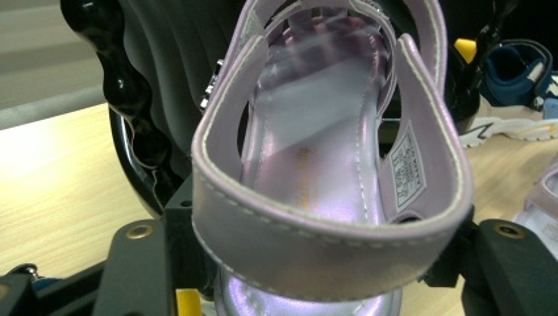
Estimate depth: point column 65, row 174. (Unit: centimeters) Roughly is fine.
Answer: 31 cm
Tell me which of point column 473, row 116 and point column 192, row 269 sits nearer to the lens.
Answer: point column 192, row 269
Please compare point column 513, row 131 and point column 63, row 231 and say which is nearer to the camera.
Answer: point column 63, row 231
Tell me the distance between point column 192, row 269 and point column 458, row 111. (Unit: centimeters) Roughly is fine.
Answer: 23 cm
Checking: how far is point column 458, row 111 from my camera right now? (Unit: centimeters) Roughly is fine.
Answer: 23 cm
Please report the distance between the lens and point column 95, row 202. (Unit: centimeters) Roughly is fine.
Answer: 29 cm
